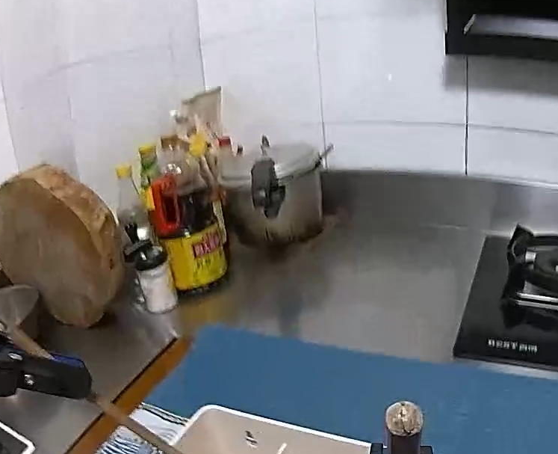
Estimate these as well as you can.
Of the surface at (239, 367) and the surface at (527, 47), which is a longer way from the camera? the surface at (527, 47)
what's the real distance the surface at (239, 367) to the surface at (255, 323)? 15.1 centimeters
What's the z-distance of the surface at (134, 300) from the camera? 88.5 centimeters
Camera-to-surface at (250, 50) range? 108.7 centimeters
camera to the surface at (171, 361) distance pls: 65.6 centimeters
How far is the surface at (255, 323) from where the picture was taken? 72.9 centimeters
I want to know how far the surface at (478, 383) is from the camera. 45.3 centimeters
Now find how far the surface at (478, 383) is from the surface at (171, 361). 43.6 centimeters
